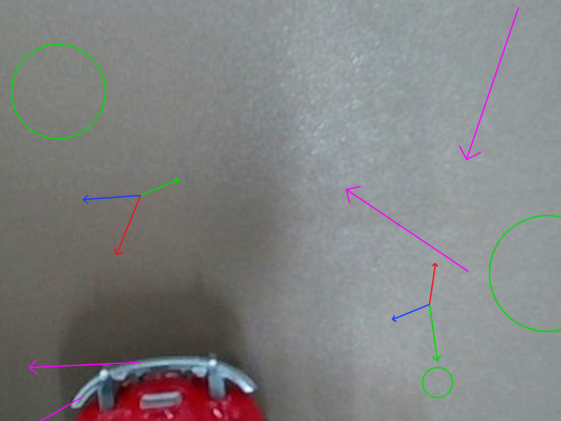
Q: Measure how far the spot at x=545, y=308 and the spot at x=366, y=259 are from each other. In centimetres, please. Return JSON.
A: {"value_cm": 4.3}
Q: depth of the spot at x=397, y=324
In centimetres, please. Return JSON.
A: {"value_cm": 16.0}
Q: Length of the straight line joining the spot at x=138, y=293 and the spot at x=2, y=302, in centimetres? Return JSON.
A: {"value_cm": 3.1}
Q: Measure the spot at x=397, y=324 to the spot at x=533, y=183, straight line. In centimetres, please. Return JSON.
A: {"value_cm": 4.3}
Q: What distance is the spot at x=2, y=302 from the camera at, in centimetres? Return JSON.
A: {"value_cm": 15.0}
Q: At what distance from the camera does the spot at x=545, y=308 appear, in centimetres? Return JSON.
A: {"value_cm": 16.4}
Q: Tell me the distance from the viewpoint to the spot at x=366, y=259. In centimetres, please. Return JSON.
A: {"value_cm": 15.9}
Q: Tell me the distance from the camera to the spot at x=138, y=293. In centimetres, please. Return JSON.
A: {"value_cm": 15.4}
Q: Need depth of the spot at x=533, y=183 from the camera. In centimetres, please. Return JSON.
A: {"value_cm": 16.2}
